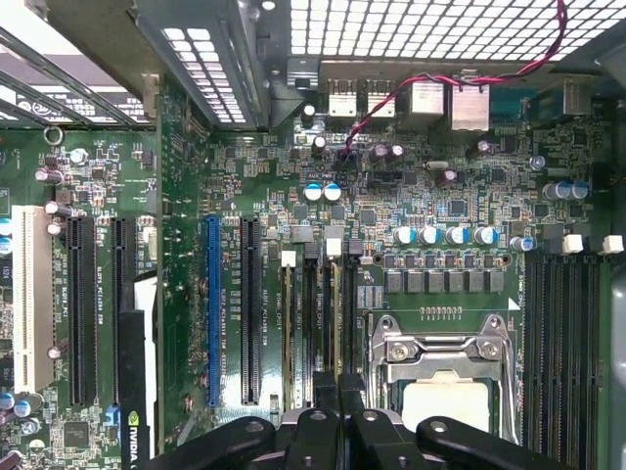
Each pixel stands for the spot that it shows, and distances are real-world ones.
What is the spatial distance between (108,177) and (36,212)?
0.03 m

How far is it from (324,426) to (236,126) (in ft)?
0.45

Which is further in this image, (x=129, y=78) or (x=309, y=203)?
(x=309, y=203)

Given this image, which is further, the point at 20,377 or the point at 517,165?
the point at 517,165

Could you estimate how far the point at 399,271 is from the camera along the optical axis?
0.629 feet

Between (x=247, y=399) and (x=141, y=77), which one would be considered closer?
(x=141, y=77)

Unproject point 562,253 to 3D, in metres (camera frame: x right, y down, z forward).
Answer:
(0.118, 0.006, 0.180)

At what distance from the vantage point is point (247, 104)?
154 mm

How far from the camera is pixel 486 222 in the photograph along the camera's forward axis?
0.20 m

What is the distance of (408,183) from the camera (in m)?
0.20

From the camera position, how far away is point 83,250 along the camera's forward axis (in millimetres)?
183

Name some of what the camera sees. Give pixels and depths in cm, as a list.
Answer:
- green motherboard (460, 206): 19.6 cm
- silver processor socket (445, 367): 19.1 cm

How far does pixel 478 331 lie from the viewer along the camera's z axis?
0.20 m

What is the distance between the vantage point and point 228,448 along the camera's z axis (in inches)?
3.57

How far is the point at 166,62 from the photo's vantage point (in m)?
0.11

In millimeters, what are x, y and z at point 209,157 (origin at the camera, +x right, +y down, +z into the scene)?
(-50, -41, 191)

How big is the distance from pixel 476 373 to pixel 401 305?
49mm
